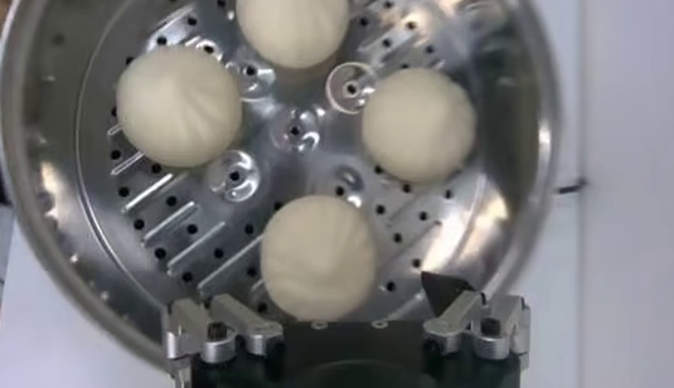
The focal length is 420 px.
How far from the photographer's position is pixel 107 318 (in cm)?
18.8

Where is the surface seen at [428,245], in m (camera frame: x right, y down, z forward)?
(0.063, 0.035, 0.289)

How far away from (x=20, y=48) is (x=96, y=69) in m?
0.070

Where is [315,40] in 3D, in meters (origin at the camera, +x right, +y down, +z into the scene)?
(-0.014, -0.096, 0.257)

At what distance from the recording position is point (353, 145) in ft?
0.957

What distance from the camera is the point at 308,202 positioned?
23.7cm

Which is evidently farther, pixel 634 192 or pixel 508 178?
pixel 634 192

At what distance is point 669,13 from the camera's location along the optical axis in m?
0.405

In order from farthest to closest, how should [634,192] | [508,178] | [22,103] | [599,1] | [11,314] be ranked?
[599,1] → [634,192] → [11,314] → [508,178] → [22,103]

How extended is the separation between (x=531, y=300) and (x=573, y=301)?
51mm

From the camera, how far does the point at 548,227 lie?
18.65 inches

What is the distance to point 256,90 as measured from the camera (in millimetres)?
284

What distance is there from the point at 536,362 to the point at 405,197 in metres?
0.295

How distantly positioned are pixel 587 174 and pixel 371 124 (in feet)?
1.133

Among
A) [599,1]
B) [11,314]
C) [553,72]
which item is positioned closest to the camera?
[553,72]

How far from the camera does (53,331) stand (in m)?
0.380

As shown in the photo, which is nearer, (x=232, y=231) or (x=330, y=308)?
(x=330, y=308)

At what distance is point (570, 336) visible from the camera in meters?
0.465

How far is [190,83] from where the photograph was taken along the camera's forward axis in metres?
0.230

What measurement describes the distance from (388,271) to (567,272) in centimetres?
29.1

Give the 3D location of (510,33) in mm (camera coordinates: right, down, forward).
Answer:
(105, -97, 253)

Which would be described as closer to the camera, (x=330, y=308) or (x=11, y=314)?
(x=330, y=308)

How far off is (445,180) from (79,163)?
0.784 ft
